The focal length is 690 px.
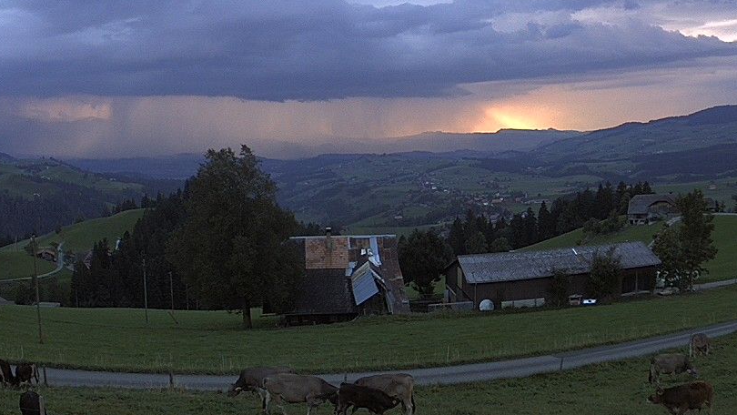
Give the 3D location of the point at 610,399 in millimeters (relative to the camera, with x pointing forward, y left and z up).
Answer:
(23483, -7743, -6174)

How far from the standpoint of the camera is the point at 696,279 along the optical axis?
68.1 m

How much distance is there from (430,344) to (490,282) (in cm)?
2557

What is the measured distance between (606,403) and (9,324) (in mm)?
40906

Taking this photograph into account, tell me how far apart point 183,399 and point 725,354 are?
71.0 feet

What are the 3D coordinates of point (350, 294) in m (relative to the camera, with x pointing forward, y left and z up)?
(59.94, 1.64, -7.47)

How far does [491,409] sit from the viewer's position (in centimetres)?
2206

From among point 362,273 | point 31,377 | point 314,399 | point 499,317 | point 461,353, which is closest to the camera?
point 314,399

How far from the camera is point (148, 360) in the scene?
33.1 metres

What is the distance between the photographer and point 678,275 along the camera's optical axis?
61.7m

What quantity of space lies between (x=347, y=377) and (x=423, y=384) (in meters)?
3.04

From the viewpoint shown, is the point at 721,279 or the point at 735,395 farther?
the point at 721,279

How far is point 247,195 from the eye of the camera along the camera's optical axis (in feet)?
177

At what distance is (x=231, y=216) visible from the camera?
173 ft

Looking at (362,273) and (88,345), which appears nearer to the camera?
(88,345)

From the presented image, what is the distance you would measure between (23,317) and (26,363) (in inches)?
1363

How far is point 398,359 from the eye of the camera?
32.5 metres

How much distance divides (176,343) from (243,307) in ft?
40.6

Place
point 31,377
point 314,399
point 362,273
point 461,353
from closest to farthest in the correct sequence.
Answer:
point 314,399, point 31,377, point 461,353, point 362,273

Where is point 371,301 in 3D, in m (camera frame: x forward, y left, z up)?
(59.84, -0.15, -8.05)

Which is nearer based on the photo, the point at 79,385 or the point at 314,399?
the point at 314,399

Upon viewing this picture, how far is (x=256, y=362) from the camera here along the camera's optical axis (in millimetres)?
32431

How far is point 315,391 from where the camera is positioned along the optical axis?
19.6m
